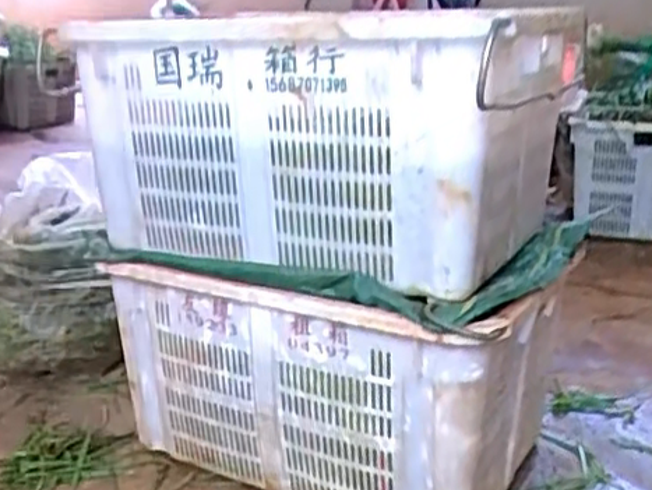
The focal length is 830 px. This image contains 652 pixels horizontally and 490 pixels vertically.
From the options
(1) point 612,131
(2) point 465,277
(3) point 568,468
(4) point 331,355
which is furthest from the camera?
(1) point 612,131

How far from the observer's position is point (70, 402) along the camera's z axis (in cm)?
163.3

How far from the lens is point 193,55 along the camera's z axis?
1.087 meters

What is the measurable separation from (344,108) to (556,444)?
2.496ft

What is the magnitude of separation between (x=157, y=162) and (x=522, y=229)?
0.543 meters

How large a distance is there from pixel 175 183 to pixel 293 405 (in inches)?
14.27

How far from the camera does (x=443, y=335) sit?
1.026 metres

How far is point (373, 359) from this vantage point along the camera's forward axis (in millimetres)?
1099

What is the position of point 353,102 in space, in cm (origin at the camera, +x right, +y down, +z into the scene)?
(3.5, -17.7, 104.0)

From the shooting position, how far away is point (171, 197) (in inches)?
47.04

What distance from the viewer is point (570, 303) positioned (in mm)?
2065

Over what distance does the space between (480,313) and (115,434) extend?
0.754 m

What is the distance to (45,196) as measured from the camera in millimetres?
1792

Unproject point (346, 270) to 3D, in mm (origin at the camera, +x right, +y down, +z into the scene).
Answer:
(28, 33, 1099)

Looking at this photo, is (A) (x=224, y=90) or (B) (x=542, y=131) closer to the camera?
(A) (x=224, y=90)

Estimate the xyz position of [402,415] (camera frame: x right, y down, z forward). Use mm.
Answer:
(104, 231, 1122)

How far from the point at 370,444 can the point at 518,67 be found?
54.5 centimetres

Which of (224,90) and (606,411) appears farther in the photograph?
(606,411)

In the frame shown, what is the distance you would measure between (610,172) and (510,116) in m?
1.676

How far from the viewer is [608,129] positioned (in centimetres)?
255.2

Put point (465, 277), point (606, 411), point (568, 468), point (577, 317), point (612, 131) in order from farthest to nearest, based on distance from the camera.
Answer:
point (612, 131) → point (577, 317) → point (606, 411) → point (568, 468) → point (465, 277)

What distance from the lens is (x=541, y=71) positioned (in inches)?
44.96
